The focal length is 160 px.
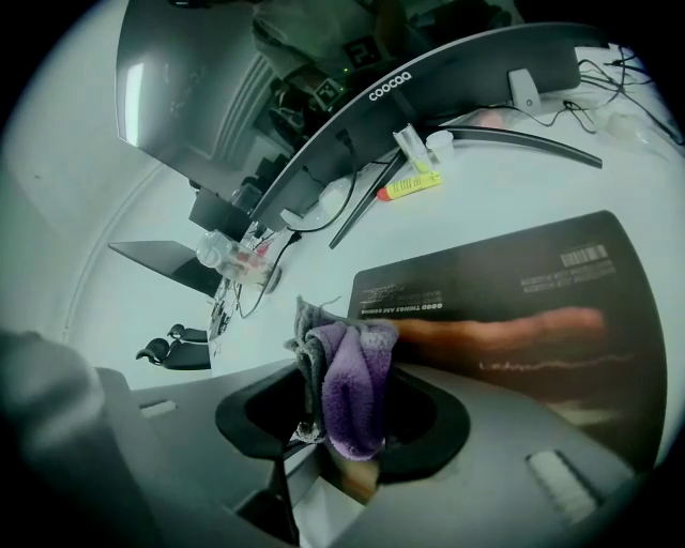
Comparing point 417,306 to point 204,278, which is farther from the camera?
point 204,278

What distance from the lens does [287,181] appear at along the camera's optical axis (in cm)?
21.1

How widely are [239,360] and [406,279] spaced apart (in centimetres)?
43.4

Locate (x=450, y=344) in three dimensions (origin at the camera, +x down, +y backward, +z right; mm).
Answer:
(42, -86, 67)

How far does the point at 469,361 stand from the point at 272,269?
1.146 feet

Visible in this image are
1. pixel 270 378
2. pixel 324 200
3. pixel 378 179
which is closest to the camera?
pixel 270 378

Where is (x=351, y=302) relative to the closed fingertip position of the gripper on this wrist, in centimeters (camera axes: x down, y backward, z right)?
(-2.7, -5.7, 1.6)

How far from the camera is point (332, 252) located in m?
0.24

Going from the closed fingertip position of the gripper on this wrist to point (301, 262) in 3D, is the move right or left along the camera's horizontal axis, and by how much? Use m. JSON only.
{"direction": "left", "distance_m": 0.073}

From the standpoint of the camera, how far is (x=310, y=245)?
311 millimetres

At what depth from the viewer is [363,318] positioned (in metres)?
0.14

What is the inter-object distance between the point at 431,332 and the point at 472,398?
53mm

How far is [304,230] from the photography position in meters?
0.35

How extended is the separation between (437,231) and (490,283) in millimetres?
66

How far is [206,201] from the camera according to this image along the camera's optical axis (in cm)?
68.4

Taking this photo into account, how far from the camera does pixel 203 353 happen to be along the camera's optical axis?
2.547 feet

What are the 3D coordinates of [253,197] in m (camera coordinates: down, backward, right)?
(-0.139, -0.246, -0.157)

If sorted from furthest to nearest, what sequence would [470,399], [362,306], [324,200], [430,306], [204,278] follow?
[204,278], [324,200], [362,306], [430,306], [470,399]

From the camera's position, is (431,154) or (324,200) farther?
(324,200)

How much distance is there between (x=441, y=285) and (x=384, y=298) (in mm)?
48

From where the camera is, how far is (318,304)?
8.11 inches

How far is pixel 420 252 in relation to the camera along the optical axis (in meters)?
0.13

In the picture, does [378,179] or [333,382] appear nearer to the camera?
[333,382]

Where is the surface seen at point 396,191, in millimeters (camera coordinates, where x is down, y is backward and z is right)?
(-105, -179, 66)

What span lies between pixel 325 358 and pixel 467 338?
8.7cm

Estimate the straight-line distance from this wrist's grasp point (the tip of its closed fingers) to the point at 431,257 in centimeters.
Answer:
10.6

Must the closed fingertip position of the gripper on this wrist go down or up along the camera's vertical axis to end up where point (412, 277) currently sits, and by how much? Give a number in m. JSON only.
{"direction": "up", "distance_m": 0.052}
